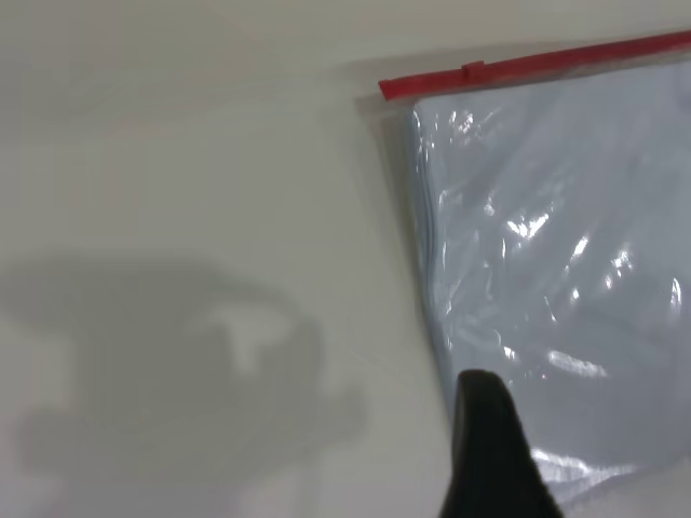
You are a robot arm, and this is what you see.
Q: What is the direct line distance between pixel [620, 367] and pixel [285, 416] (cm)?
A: I get 18.7 centimetres.
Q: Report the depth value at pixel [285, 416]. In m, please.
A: 0.322 metres, roughly.
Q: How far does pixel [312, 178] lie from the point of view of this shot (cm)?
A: Somewhere near 33.8 centimetres.
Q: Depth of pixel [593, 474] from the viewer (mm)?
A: About 361 millimetres from the camera.
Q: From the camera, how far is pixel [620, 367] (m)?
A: Roughly 0.369 metres from the viewpoint.
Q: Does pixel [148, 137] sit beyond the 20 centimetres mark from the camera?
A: yes
